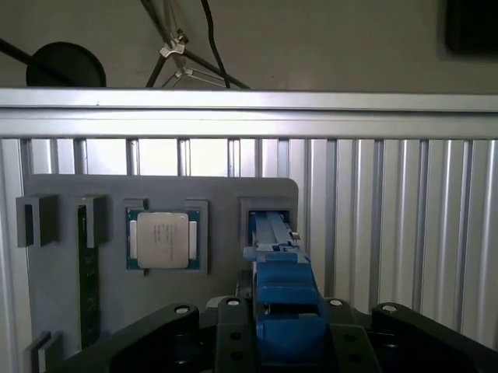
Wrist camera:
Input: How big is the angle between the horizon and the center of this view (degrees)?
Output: 85 degrees
